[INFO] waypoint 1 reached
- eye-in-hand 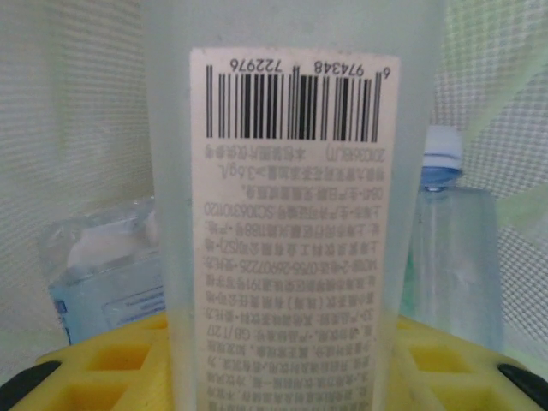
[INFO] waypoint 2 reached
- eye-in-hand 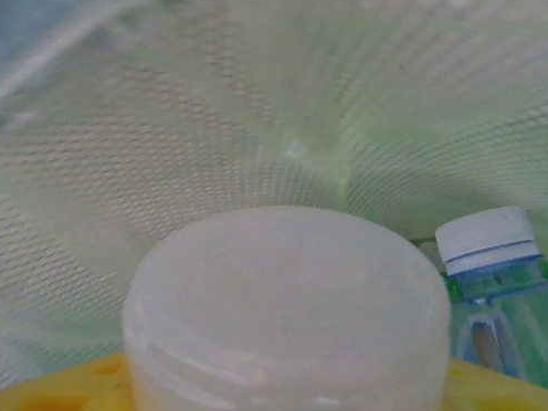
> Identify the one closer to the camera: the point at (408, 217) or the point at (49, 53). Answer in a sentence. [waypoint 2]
The point at (49, 53) is closer to the camera.
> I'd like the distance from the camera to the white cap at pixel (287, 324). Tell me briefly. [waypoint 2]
2.4 inches.
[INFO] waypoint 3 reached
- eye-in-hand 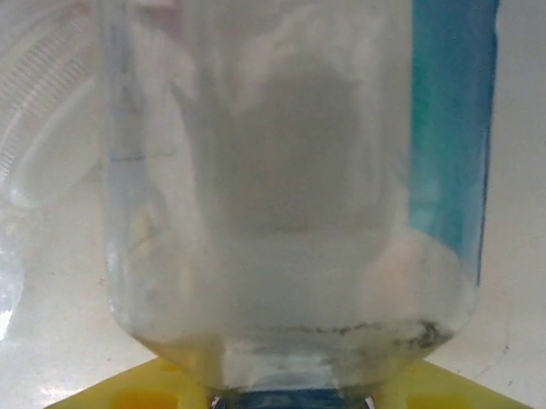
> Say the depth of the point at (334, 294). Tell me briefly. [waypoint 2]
2.6 inches, roughly.
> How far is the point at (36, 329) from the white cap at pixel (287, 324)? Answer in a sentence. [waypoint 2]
They're about 4.3 inches apart.
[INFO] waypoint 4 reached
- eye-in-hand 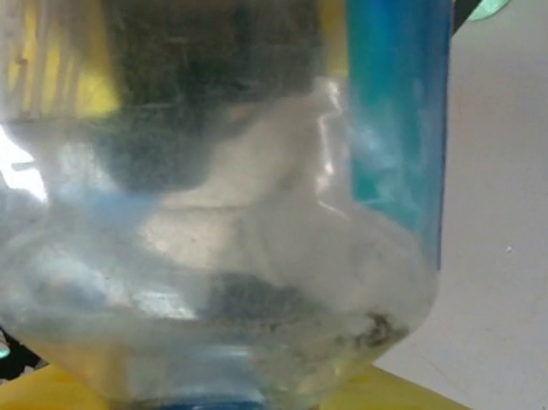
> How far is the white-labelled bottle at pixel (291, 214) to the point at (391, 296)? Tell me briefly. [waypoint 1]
Estimated: 1.0 inches.
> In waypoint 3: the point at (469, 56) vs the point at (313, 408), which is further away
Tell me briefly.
The point at (469, 56), I'd say.
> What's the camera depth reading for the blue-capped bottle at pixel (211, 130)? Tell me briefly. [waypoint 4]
Estimated at 2.0 inches.
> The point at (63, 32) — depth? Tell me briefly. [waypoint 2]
Estimated at 3.0 inches.
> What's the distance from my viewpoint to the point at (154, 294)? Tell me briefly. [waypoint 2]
Depth: 2.6 inches.
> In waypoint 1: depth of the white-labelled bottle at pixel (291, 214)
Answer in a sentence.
It's about 2.0 inches away.
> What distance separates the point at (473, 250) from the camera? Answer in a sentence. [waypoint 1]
It's 5.3 inches away.
